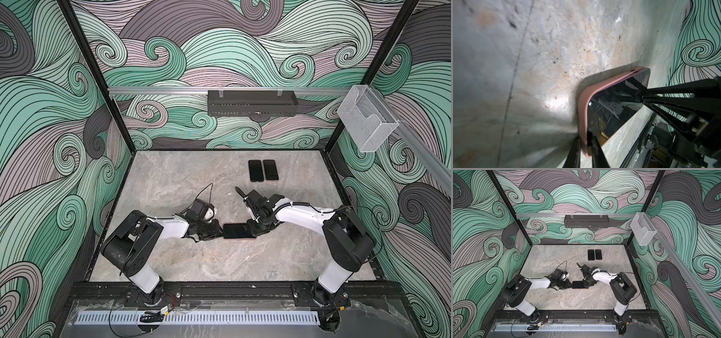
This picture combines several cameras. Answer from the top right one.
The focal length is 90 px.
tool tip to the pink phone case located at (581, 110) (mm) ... 35
